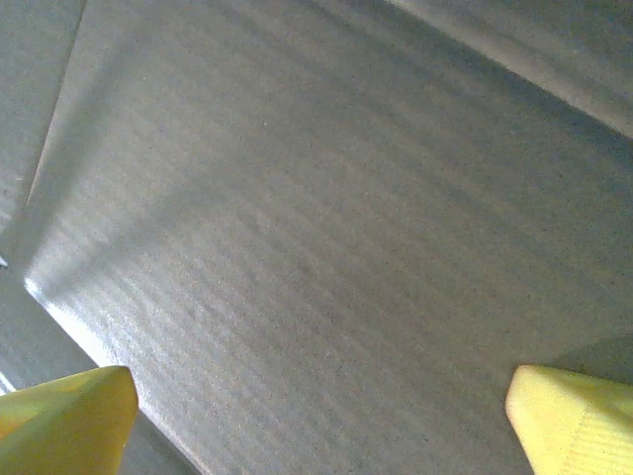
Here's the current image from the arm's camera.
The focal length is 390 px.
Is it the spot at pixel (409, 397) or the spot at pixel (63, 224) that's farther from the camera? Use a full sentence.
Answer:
When the spot at pixel (409, 397) and the spot at pixel (63, 224) are compared by camera distance, the farther is the spot at pixel (63, 224).
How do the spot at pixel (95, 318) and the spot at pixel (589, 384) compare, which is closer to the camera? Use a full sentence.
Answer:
Comparing how far the spot at pixel (95, 318) and the spot at pixel (589, 384) are from the camera, the nearer is the spot at pixel (589, 384).
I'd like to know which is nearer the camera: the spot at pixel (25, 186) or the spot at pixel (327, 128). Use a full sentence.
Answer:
Of the spot at pixel (25, 186) and the spot at pixel (327, 128), the shallower in depth is the spot at pixel (327, 128).
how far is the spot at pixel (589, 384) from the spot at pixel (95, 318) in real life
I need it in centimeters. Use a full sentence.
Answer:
The spot at pixel (95, 318) and the spot at pixel (589, 384) sit about 16.1 centimeters from each other.
